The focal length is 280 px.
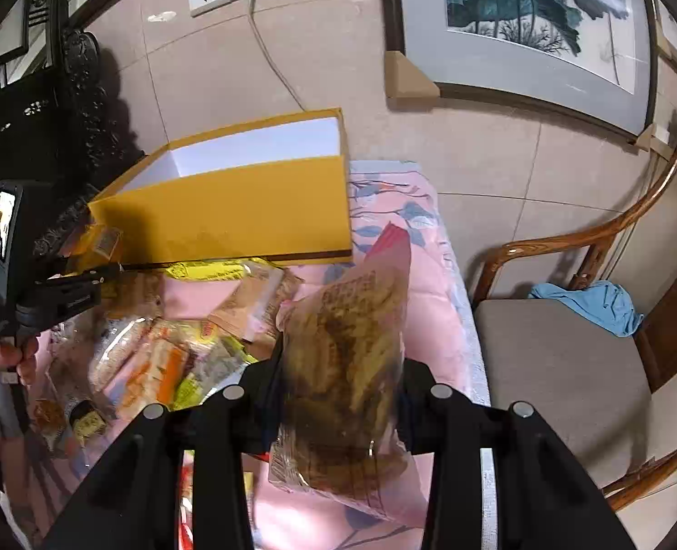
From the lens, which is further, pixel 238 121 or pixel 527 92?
pixel 238 121

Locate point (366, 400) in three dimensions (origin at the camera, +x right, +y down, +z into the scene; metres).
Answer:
(0.009, 0.039, 0.081)

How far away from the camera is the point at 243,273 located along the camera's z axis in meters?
0.28

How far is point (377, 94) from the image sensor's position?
0.41 m

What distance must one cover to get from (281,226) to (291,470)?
0.22 metres

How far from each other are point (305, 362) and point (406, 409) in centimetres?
3.9

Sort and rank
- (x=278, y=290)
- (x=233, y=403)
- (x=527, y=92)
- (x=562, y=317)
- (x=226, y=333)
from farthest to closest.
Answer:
(x=562, y=317), (x=527, y=92), (x=278, y=290), (x=226, y=333), (x=233, y=403)

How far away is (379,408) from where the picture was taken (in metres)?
0.08

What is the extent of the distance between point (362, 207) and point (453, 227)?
322 millimetres

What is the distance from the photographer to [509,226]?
576mm

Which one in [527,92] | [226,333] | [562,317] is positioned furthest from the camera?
[562,317]

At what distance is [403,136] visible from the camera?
0.47 meters

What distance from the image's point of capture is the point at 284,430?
0.275ft

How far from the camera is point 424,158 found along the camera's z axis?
1.615ft

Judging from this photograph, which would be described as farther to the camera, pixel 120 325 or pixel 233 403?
pixel 120 325

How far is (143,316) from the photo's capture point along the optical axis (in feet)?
0.75

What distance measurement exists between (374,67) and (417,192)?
23.9 centimetres

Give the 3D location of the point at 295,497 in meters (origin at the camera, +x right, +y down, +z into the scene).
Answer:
(-0.028, 0.144, 0.136)

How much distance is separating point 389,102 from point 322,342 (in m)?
0.47

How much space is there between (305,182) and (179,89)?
17.66 inches

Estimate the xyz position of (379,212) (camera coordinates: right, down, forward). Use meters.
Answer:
(0.054, -0.083, 0.361)

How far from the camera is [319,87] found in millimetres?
411

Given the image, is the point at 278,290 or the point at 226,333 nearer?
the point at 226,333
